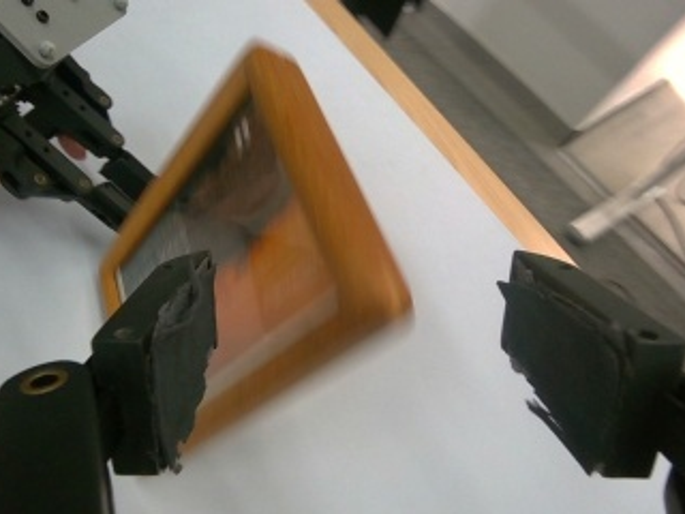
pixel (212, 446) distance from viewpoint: 10 in
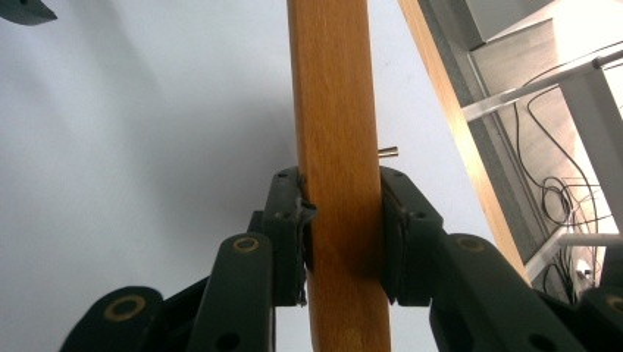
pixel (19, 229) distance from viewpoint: 7 in
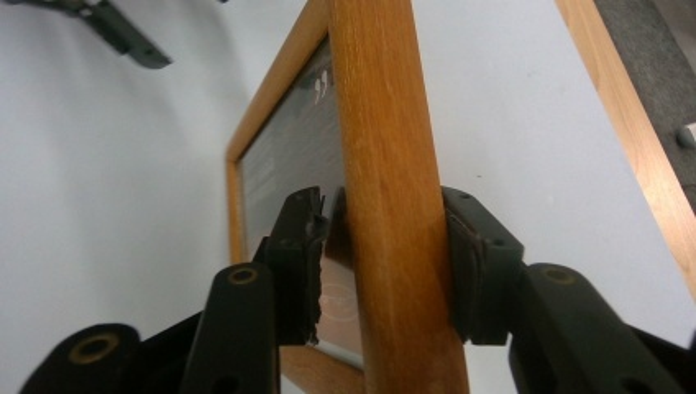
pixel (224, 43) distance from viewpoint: 10 in
